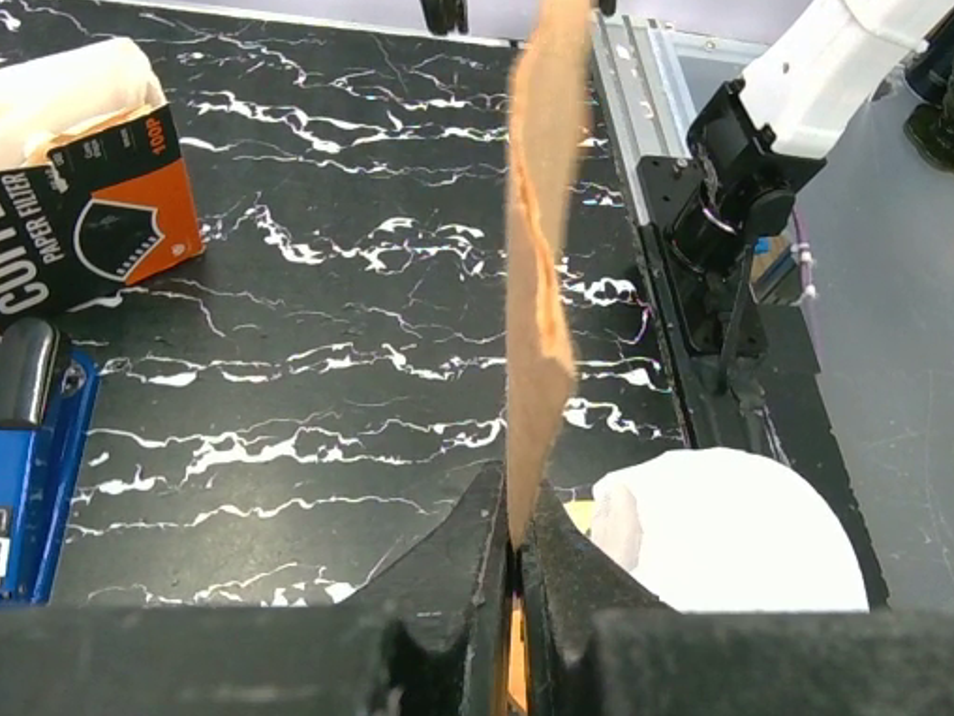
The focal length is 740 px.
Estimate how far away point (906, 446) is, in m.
0.58
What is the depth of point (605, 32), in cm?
72.6
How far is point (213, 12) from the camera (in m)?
0.61
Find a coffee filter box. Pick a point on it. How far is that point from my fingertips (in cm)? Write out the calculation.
Where the fingertips would meet: pixel (516, 487), depth ≈ 14.9 cm
Coffee filter box: pixel (64, 200), depth ≈ 39.0 cm
Ahead = object depth − fingertip depth = 39.0 − 14.9 = 24.1 cm
Right of the fingertips ≈ -24.5 cm
Down from the fingertips ≈ -12.3 cm
Straight-line distance = √(ahead² + right² + down²) = √(24.1² + (-24.5)² + (-12.3)²) = 36.5 cm
